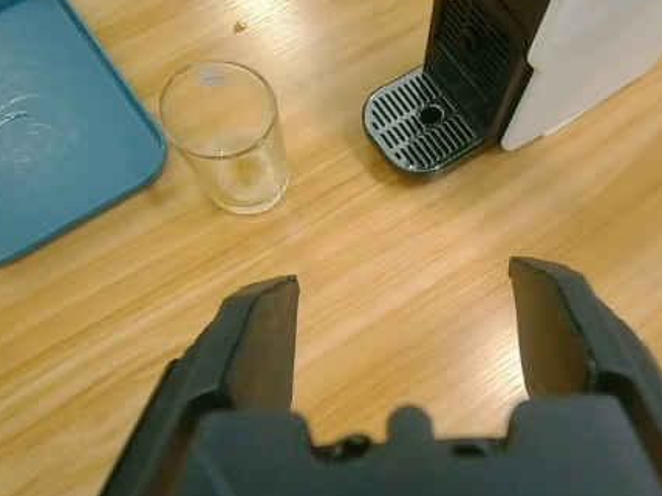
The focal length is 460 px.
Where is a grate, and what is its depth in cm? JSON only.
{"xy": [413, 122], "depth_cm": 36.4}
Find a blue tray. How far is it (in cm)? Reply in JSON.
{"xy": [22, 133], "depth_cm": 35.7}
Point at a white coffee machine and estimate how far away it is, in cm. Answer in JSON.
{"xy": [559, 6], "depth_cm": 24.2}
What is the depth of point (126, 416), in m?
0.314
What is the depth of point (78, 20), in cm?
37.7
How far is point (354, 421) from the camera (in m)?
0.326
